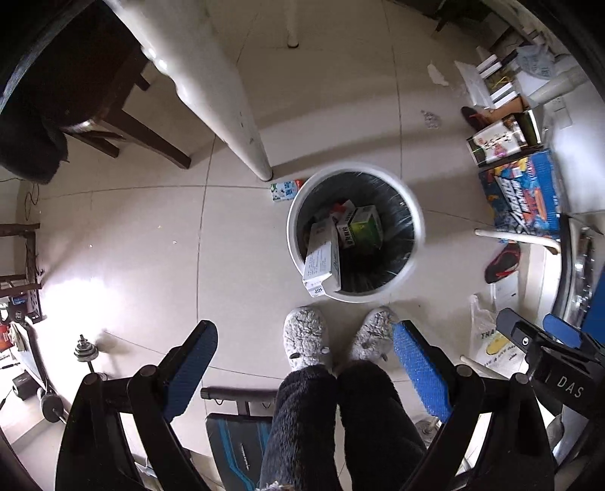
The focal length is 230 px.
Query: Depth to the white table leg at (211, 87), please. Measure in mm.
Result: 181 mm
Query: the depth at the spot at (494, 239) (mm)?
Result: 649 mm
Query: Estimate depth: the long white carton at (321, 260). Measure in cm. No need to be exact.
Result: 36 cm
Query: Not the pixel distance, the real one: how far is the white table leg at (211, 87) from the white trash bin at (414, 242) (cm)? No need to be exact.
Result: 40 cm
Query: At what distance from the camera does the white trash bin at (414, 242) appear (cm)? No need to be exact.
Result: 40 cm
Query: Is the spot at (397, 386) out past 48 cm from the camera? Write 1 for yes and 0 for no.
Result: 1
